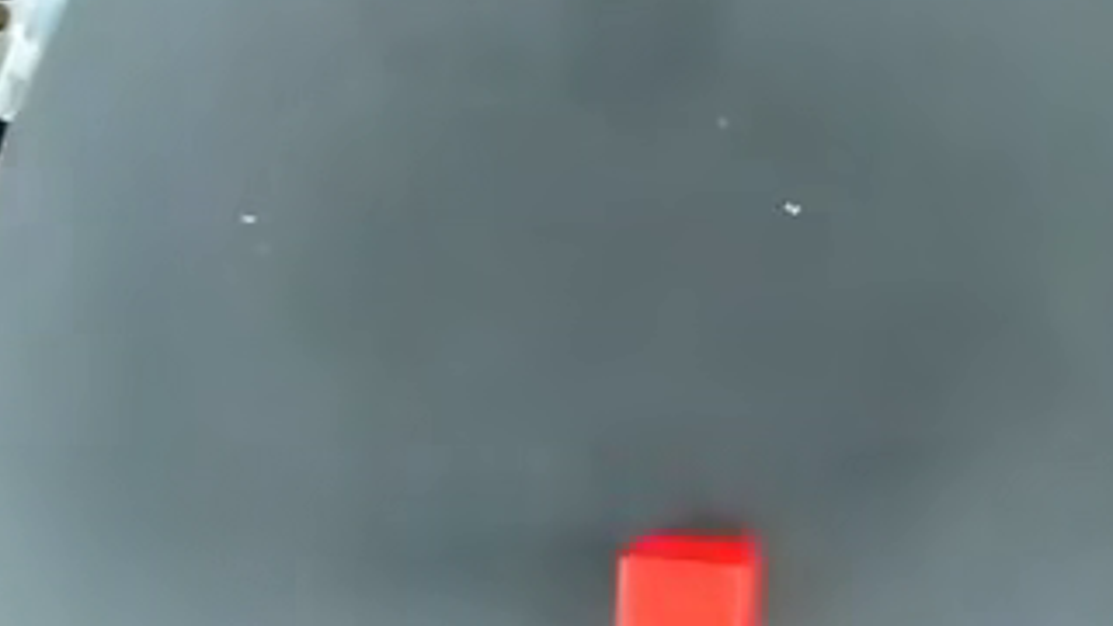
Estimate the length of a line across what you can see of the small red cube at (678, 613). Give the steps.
Actual span ~ 3.2 cm
Edges: (617, 613), (756, 613)
Apparent span = 756 - 617 = 139 px
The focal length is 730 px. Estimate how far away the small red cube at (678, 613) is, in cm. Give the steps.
Distance from the camera = focal length * actual span / apparent span = 730 * 3.2 / 139 = 16.8 cm
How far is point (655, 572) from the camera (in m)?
0.165
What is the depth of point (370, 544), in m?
0.215
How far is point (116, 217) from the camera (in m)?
0.247
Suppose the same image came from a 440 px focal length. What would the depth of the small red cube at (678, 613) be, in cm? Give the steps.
Distance from the camera = focal length * actual span / apparent span = 440 * 3.2 / 139 = 10.1 cm
